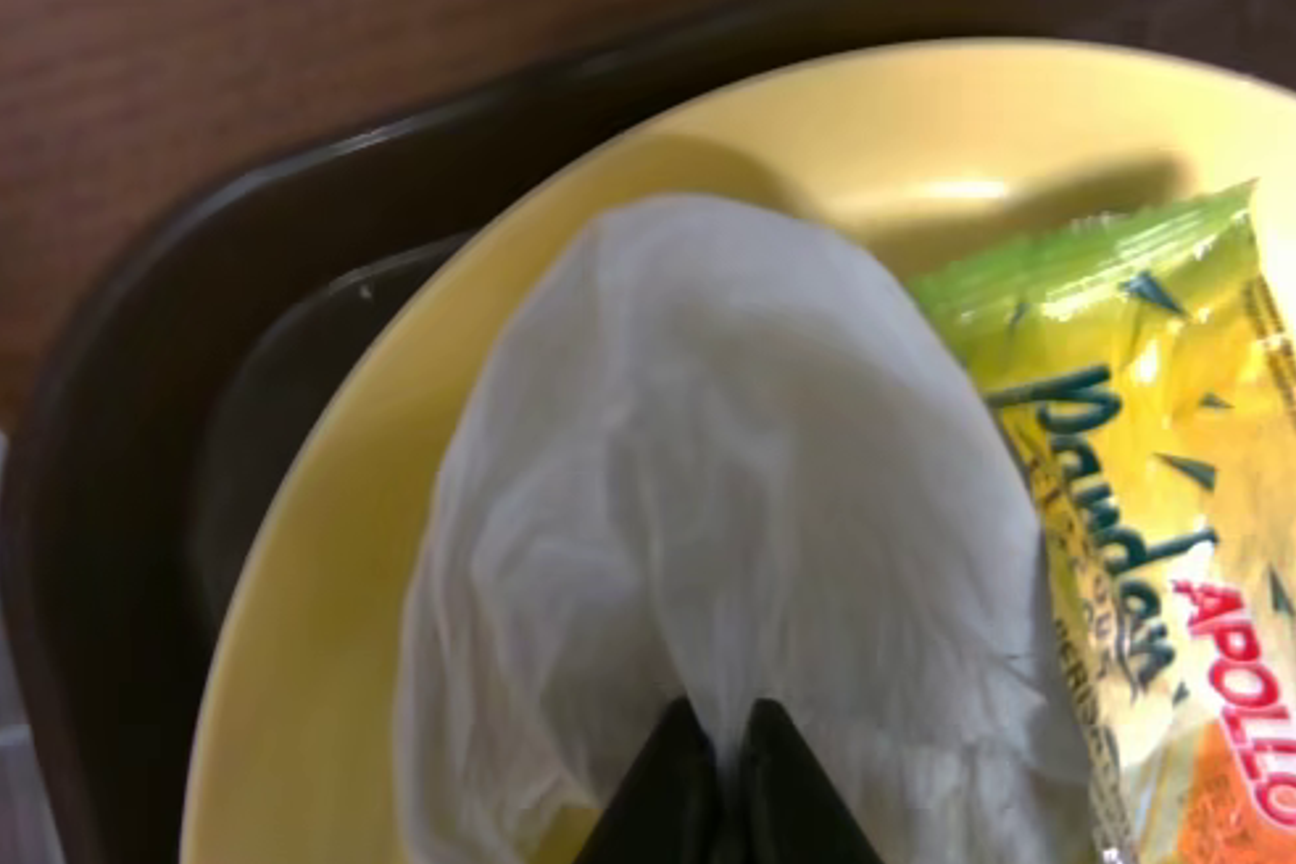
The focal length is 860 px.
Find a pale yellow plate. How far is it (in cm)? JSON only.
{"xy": [920, 125], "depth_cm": 10.8}
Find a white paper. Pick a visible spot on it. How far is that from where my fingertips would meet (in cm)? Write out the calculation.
Where the fingertips would meet: pixel (705, 744), depth ~ 9.5 cm
White paper: pixel (686, 467), depth ~ 9.6 cm
Forward = object depth - fingertip depth = 9.6 - 9.5 = 0.1 cm
Right of the fingertips ~ -0.2 cm
Down from the fingertips ~ -3.1 cm
Distance = sqrt(forward**2 + right**2 + down**2) = sqrt(0.1**2 + (-0.2)**2 + (-3.1)**2) = 3.1 cm
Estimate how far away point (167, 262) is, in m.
0.119
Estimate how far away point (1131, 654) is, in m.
0.105
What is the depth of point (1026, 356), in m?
0.109
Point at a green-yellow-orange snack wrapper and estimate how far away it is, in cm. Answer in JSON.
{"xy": [1184, 572], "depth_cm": 10.7}
